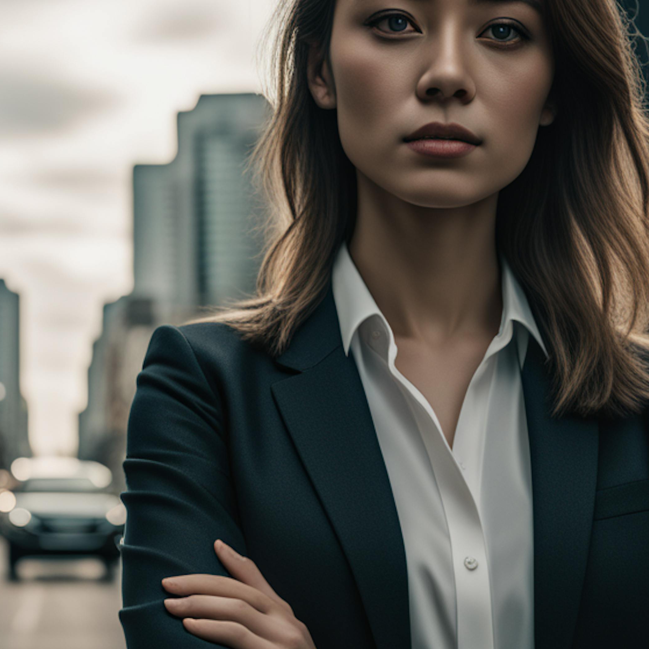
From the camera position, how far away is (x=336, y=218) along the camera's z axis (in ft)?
7.14

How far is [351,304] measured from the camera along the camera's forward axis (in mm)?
2054

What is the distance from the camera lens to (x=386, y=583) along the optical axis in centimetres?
178

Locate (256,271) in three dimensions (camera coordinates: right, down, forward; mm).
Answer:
(-124, -96, 2459)

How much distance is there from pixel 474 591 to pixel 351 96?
0.70 metres

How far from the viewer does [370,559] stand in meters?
1.78

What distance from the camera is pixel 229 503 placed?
6.37ft

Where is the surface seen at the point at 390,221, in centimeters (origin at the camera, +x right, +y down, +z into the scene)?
(10, -15, 204)

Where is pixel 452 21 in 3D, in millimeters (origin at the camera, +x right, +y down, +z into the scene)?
(173, -411, 1859)

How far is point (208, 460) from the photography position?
193cm

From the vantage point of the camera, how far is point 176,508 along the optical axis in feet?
6.21

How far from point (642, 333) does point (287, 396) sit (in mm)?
687

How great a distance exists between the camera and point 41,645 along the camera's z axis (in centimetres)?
1280

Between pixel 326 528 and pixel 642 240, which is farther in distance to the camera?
pixel 642 240

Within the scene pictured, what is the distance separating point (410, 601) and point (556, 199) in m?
0.74

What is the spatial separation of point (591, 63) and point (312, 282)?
529 mm

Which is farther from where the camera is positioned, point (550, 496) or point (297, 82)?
point (297, 82)

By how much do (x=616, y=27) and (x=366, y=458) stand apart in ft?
2.39

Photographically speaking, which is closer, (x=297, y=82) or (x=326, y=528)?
(x=326, y=528)

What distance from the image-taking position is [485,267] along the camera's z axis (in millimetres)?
2102

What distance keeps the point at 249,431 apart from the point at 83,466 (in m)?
25.7
